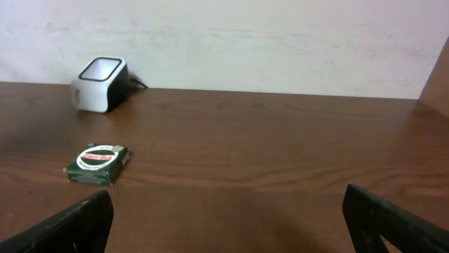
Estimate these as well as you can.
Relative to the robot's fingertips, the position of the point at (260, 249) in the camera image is lower.
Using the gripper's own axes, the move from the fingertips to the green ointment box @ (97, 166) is 17.5 cm left, 11.1 cm down and 19.0 cm forward.
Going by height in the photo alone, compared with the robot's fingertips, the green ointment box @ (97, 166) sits higher.
